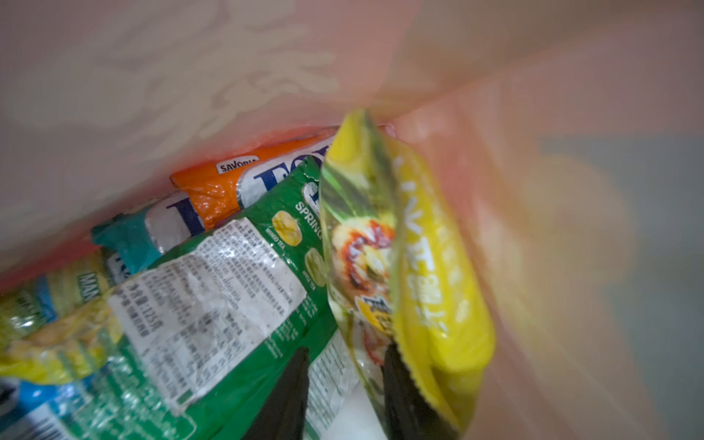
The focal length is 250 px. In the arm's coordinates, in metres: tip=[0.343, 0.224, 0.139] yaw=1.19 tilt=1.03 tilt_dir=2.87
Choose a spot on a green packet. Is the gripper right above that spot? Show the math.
Green packet: at (218, 314)
Where the gripper would land: (350, 360)
Error right in the image ≈ -0.060 m
Error up in the image ≈ 0.017 m
Image right, in the arm's axes = (cos(yaw), sin(yaw)) = (cos(1.19), sin(1.19)) = (0.372, 0.928)
Image up, in the arm's axes = (-sin(yaw), cos(yaw)) = (-0.928, 0.372)
Move = error right · image right + error up · image up = -0.060 · (0.372, 0.928) + 0.017 · (-0.928, 0.372) = (-0.038, -0.049) m
Target = tip + move = (0.343, 0.224) + (-0.038, -0.049) = (0.305, 0.175) m
Distance to move = √((-0.038)² + (-0.049)²) = 0.062 m
Lined up (within 0.02 m)? 0.062 ≥ 0.02, so no
